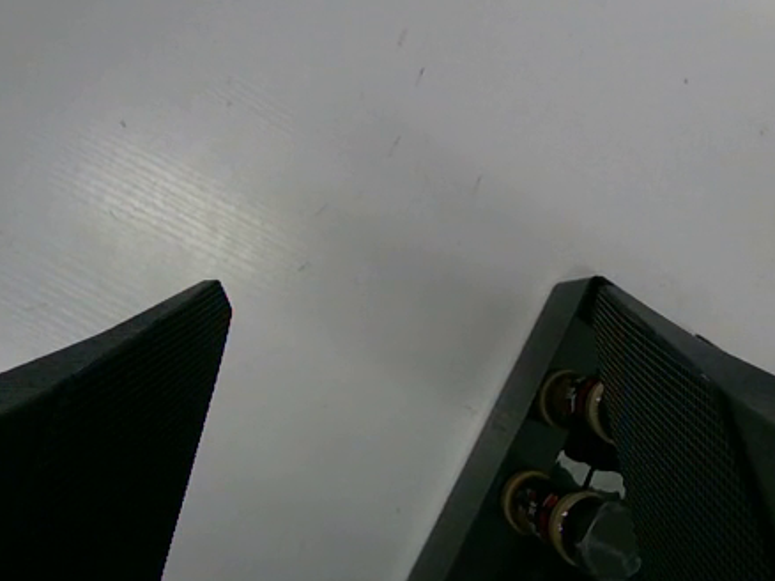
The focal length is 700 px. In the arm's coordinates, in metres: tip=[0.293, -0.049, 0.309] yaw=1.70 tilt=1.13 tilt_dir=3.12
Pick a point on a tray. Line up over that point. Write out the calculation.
Tray: pixel (494, 464)
Spot straight below the gripper: (276, 344)
Offset right in the image ≈ 0.127 m
Offset up in the image ≈ -0.068 m
Image right, in the arm's axes = (cos(yaw), sin(yaw)) = (cos(1.70), sin(1.70)) = (-0.129, 0.992)
Image up, in the arm's axes = (-sin(yaw), cos(yaw)) = (-0.992, -0.129)
Move = offset right · image right + offset up · image up = 0.127 · (-0.129, 0.992) + (-0.068) · (-0.992, -0.129) = (0.051, 0.135) m
New position = tip + move = (0.293, -0.049) + (0.051, 0.135) = (0.344, 0.086) m
Distance to move = √(0.051² + 0.135²) = 0.144 m
Lined up before moving (within 0.02 m)? 0.144 ≥ 0.02, so no
